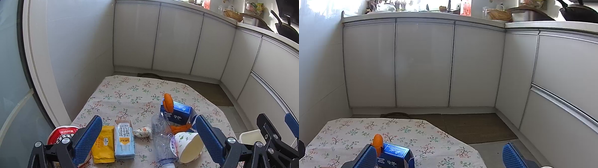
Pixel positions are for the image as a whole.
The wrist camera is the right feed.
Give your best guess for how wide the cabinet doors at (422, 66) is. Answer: ~39.1 cm
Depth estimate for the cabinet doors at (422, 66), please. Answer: ~105.0 cm
